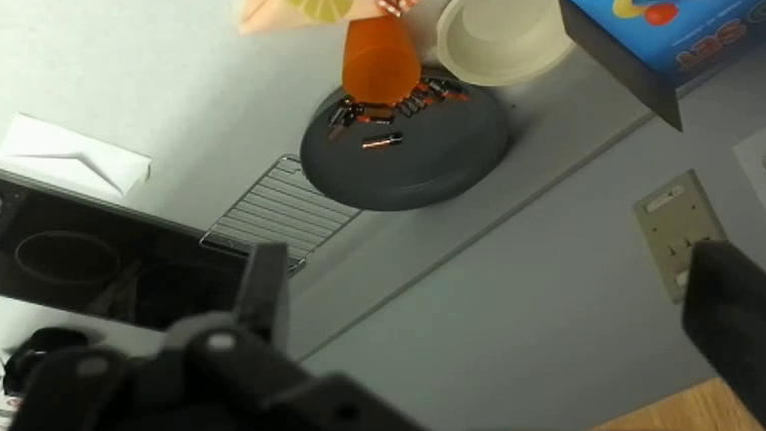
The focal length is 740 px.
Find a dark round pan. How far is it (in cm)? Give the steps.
Position in the image: (413, 174)
Edge pixels: (302, 164), (507, 121)
Apparent size = √((507 − 302)² + (164 − 121)²) = 209 px
Physical size ≈ 25.8 cm
Depth = focal length × physical size / apparent size = 740 × 25.8 / 209 = 91.3 cm
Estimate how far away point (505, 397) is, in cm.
83.5
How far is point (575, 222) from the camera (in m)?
0.831
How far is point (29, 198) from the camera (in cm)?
97.8
